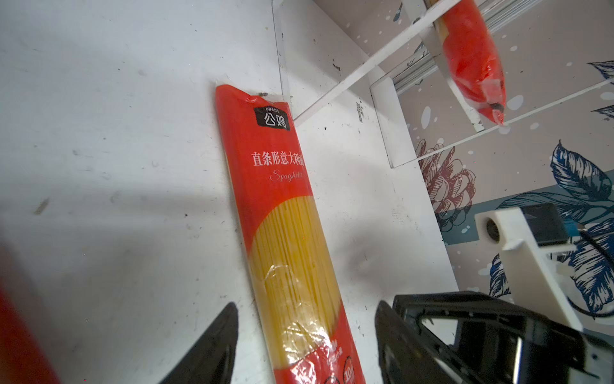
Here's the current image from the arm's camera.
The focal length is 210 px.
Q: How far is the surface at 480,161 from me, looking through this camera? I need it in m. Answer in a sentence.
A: The range from the camera to the surface at 480,161 is 0.573 m.
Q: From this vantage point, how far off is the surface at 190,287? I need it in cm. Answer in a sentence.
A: The surface at 190,287 appears at a camera distance of 14.5 cm.
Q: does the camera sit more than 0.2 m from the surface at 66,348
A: No.
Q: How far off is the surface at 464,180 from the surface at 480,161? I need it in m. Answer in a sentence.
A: The actual distance between the surface at 480,161 and the surface at 464,180 is close to 0.057 m.
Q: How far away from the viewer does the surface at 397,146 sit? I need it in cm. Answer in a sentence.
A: Seen from the camera, the surface at 397,146 lies at a depth of 52.8 cm.
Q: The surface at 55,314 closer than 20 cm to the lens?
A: Yes.
